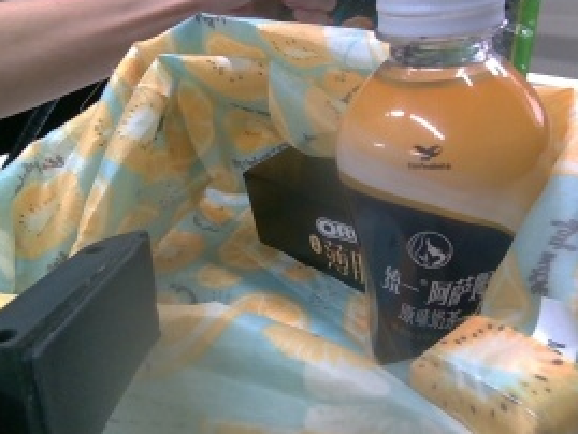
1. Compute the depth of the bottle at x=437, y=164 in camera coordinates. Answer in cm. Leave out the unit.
10.7
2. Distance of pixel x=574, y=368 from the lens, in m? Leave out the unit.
0.087
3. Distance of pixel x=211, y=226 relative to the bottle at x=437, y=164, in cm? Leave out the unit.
21.4
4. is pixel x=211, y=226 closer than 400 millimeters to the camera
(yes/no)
Yes
